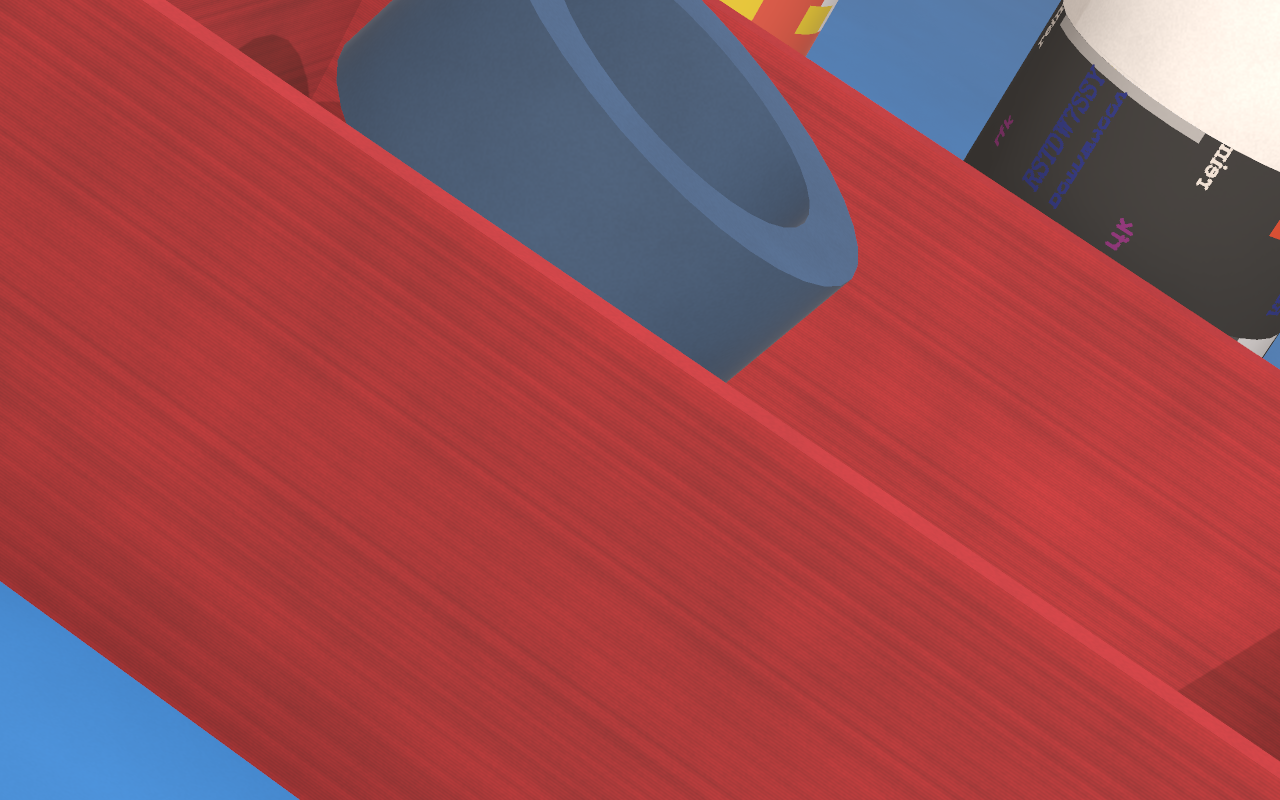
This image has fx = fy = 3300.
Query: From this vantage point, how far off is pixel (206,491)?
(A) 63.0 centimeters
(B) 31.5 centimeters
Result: A
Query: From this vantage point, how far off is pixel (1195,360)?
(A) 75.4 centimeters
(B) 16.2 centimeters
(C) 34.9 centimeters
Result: A
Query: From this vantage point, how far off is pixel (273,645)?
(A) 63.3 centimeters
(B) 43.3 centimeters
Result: A
